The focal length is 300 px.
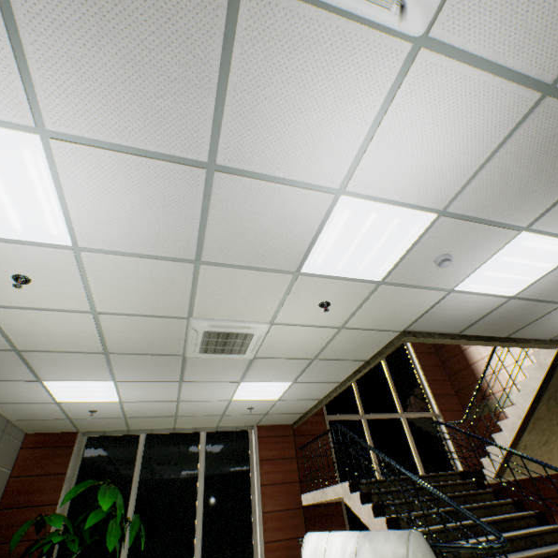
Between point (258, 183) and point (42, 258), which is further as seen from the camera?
point (42, 258)

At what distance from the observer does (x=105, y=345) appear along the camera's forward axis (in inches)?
151

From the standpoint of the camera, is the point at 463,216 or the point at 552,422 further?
the point at 552,422

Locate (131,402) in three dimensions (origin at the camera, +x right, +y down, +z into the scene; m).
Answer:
(-2.72, 2.27, 5.48)

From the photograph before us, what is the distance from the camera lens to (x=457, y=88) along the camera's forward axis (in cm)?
186

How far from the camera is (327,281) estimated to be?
325 cm

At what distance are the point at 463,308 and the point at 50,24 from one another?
473 centimetres

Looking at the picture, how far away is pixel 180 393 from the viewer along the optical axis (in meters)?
5.44

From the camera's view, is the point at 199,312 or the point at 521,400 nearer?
the point at 199,312

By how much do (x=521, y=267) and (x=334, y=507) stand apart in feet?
22.3

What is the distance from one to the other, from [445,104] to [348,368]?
434cm

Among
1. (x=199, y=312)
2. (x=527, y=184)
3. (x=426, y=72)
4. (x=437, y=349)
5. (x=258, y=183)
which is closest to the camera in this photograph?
(x=426, y=72)

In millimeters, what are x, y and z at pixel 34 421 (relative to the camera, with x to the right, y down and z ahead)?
(-4760, 2773, 5754)

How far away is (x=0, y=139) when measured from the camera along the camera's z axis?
178 cm

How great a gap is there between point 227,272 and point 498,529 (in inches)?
216

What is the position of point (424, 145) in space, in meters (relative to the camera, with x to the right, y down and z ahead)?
(1.03, -0.94, 2.13)

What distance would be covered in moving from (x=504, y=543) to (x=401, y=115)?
12.8 feet

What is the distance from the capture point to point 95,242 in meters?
2.47

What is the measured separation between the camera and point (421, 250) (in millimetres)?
3023

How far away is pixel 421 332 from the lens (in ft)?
14.8

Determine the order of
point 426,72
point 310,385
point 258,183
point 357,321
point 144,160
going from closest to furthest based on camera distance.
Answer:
point 426,72 < point 144,160 < point 258,183 < point 357,321 < point 310,385

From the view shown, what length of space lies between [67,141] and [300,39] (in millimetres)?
1504

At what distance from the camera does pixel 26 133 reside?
69.9 inches
